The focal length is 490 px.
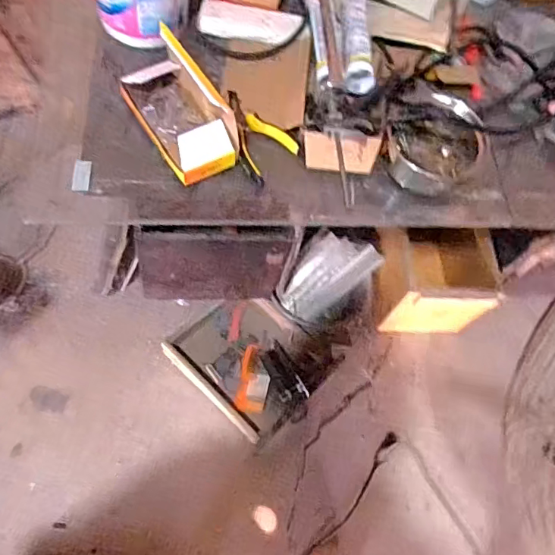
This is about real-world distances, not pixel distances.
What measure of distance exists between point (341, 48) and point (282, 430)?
3.306 ft

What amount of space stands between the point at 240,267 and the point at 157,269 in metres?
0.205

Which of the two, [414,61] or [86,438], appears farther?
[86,438]

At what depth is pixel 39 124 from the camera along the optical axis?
1.646 meters

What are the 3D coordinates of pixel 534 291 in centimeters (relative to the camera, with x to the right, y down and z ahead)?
(71.1, 4.0, 138.7)

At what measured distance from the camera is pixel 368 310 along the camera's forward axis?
1596 mm

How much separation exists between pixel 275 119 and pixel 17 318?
1107mm

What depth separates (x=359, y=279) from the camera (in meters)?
1.586

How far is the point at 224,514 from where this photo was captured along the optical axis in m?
1.357

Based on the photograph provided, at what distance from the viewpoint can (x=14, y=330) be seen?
4.882 ft

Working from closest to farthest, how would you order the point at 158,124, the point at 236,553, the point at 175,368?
the point at 158,124 < the point at 236,553 < the point at 175,368

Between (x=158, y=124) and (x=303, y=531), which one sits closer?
(x=158, y=124)

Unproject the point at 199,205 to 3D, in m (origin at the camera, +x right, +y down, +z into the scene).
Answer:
(-0.127, -0.117, 0.804)

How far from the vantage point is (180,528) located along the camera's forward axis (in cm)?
134.3

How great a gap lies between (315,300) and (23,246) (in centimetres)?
96.4

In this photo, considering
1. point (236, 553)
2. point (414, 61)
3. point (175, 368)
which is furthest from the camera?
point (175, 368)

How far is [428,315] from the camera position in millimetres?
1530

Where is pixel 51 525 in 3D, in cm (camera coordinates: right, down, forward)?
(-60.2, 66.1, 129.0)

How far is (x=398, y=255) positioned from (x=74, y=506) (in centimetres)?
118.6

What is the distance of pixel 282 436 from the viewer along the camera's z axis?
141.8cm

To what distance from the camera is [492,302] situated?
1.440m

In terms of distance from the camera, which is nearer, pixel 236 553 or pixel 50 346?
pixel 236 553

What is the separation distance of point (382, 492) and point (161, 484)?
622 mm
